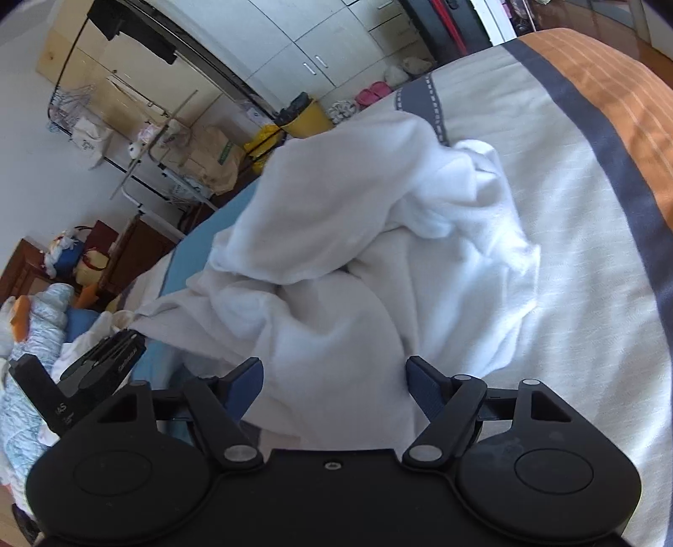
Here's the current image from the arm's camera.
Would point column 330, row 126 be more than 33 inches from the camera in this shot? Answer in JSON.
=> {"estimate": true}
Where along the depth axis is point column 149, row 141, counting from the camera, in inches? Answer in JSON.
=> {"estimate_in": 48.0}
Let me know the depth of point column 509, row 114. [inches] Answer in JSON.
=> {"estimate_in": 9.2}
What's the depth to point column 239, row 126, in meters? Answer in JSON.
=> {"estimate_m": 1.775}
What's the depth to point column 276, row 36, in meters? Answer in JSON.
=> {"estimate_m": 1.244}
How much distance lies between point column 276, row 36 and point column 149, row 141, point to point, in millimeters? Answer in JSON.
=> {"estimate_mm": 867}
